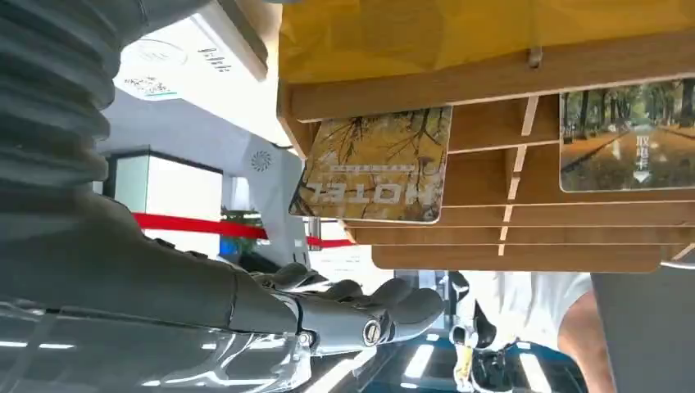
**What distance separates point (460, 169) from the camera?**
20.9 centimetres

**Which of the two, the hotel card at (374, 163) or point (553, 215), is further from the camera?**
point (553, 215)

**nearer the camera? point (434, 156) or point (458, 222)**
point (434, 156)

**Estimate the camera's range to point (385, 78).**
15.2 centimetres

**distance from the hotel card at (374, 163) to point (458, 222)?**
11.2 centimetres

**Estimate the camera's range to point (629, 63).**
12.0 centimetres

